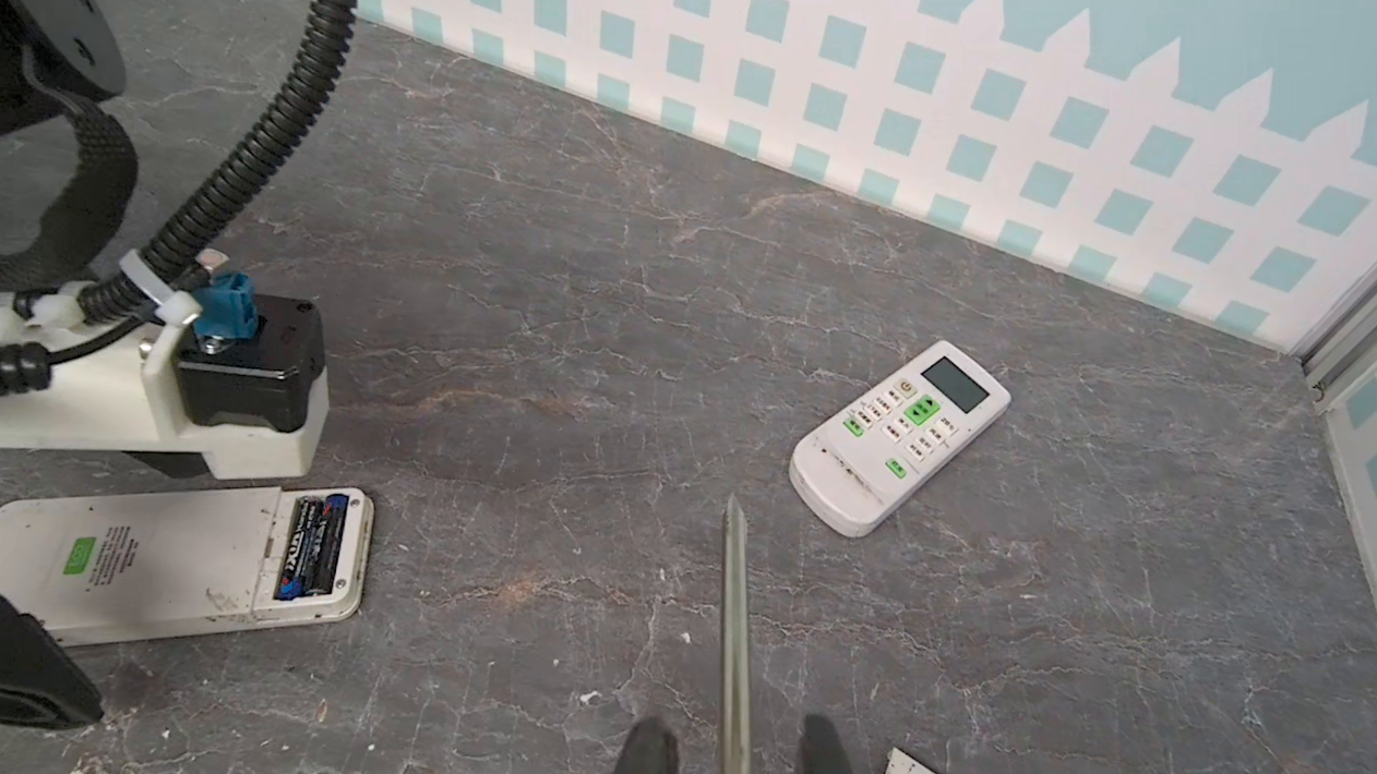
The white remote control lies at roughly 39 cm from the camera.
